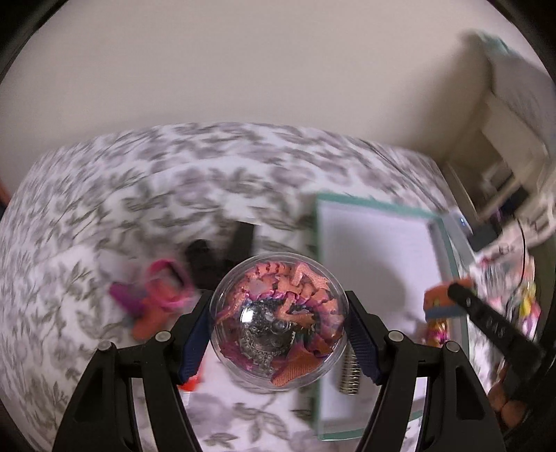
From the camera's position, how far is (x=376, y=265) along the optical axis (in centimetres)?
25.8

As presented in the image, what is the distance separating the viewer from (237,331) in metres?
0.092

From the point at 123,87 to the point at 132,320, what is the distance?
0.474 meters

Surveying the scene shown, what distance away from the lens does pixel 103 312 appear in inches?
7.42

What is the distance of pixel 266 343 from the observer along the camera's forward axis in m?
0.091

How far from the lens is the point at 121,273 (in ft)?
0.711

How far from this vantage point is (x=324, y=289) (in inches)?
4.04

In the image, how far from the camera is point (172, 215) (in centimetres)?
26.6

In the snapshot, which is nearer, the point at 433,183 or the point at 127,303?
the point at 127,303

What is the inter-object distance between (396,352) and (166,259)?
23.2 centimetres

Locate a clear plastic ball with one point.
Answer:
(278, 322)

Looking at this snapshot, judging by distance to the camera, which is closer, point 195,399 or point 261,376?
point 261,376

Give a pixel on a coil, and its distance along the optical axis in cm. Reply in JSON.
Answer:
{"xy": [349, 374], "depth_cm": 17.3}

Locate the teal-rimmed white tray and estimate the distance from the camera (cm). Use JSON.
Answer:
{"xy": [379, 243], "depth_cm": 27.5}

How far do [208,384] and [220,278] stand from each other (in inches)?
4.52

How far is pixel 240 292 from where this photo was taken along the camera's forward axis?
0.323 ft

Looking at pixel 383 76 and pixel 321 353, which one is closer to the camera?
pixel 321 353

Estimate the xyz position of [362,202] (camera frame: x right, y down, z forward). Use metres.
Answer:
(0.121, -0.050, 0.281)

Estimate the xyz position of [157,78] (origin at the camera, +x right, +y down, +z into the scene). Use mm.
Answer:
(-245, -330, 295)

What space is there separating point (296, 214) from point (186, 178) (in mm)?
176
